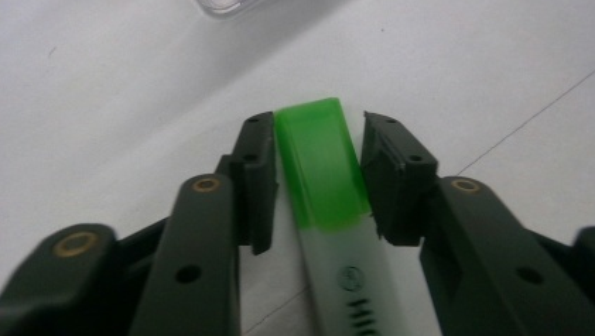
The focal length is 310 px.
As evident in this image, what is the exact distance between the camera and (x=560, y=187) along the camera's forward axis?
0.110 metres

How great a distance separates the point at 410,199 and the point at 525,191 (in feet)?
0.213

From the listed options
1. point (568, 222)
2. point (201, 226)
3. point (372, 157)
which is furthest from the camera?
point (568, 222)

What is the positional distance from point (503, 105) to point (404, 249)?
68 millimetres

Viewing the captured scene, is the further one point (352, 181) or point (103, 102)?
point (103, 102)

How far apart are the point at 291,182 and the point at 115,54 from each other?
0.085 m

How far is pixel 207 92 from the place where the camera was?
0.375 feet

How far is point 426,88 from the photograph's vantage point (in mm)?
116

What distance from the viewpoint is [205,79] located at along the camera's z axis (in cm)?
11.5

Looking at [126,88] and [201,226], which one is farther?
[126,88]

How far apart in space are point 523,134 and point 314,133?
81mm

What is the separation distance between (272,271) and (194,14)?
0.334 ft

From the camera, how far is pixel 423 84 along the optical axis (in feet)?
0.382

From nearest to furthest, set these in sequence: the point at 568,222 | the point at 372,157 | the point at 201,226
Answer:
the point at 201,226 → the point at 372,157 → the point at 568,222

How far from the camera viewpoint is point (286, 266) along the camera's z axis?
0.339 ft

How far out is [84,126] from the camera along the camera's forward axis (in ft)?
0.362

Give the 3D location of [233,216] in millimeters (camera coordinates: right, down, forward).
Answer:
(-14, 11, 67)

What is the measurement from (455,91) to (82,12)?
14.7cm

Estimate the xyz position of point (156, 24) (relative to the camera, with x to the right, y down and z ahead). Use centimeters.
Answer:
(-5.5, -5.6, 11.9)

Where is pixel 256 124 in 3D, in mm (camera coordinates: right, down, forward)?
(-12, -13, 93)

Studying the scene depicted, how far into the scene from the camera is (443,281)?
0.066 m

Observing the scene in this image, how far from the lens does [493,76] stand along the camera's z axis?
118mm

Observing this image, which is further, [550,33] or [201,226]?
[550,33]
